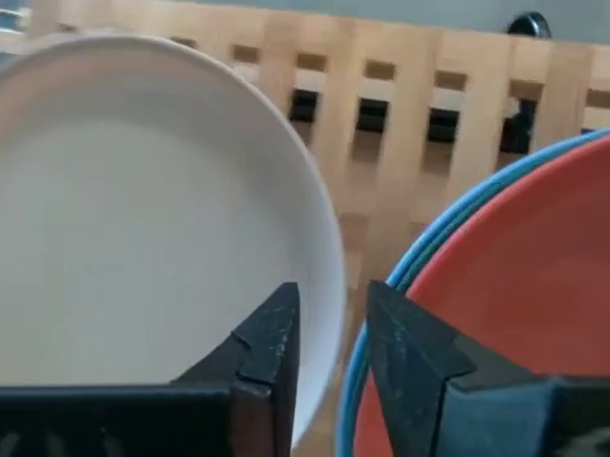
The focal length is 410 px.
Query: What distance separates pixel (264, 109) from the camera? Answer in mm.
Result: It's roughly 148 mm from the lens.
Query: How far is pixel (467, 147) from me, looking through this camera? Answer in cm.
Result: Roughly 15.4 cm.
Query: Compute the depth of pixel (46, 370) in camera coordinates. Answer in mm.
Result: It's roughly 165 mm from the lens.
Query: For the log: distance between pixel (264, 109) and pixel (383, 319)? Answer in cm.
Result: That's roughly 9.2 cm.
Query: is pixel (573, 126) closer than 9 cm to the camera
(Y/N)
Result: N
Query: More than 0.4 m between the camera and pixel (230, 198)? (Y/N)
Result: N
